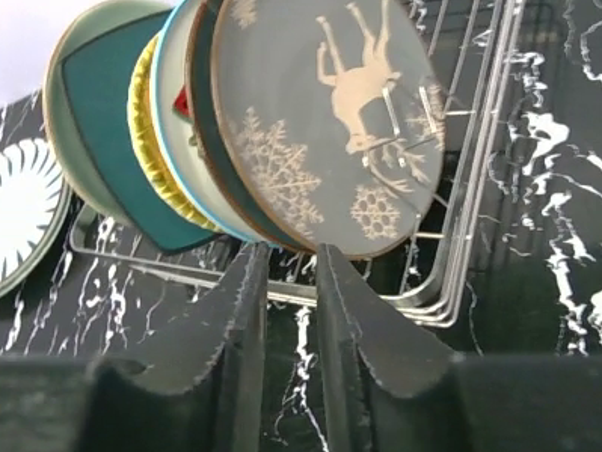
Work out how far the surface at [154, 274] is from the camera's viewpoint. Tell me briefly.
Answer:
Roughly 22.4 inches.
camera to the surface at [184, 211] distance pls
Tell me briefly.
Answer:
Estimated at 17.1 inches.
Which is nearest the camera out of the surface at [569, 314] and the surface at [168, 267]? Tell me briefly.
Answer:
The surface at [569, 314] is in front.
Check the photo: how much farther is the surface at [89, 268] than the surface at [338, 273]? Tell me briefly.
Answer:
Looks like 19.7 inches.
